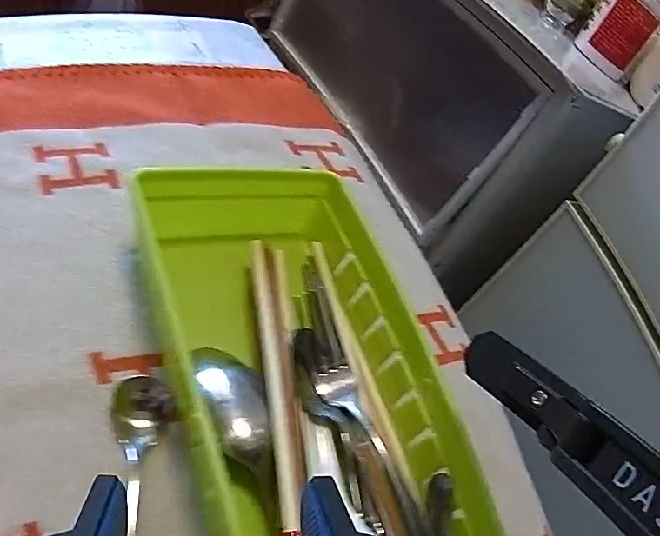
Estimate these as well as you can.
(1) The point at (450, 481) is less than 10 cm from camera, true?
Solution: No.
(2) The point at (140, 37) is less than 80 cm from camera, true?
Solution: Yes.
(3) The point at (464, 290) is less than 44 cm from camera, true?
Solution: No.
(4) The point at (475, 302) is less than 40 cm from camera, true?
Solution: No.
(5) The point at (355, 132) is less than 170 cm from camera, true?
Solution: Yes.
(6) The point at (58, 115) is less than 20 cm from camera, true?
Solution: No.
